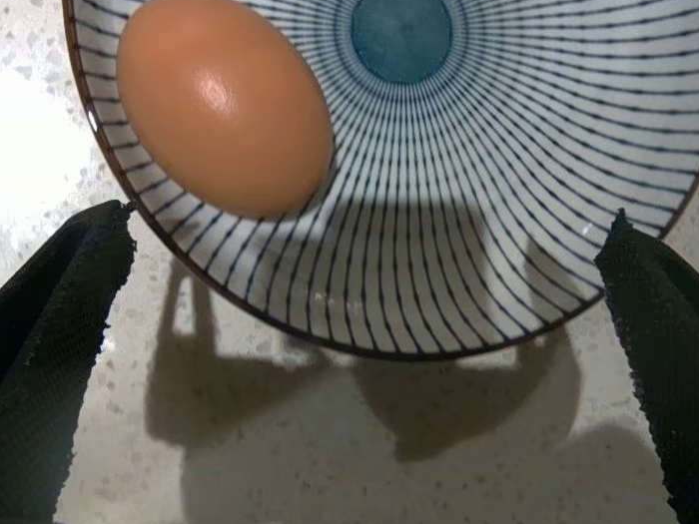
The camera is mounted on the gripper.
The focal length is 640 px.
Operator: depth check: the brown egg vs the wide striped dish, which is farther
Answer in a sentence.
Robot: Given the brown egg and the wide striped dish, the farther one from the lens is the wide striped dish.
